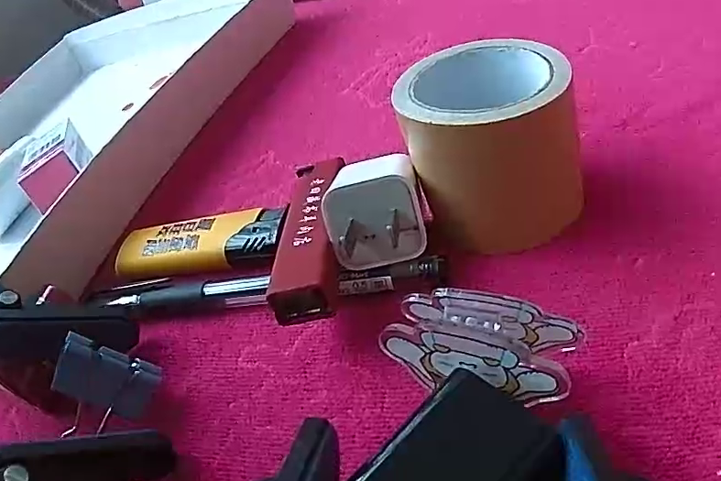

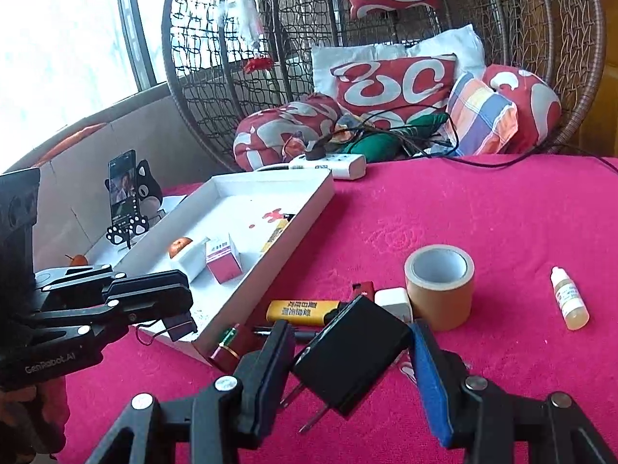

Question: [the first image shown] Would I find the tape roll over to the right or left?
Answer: Right

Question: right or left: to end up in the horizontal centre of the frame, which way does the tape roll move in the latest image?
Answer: Left

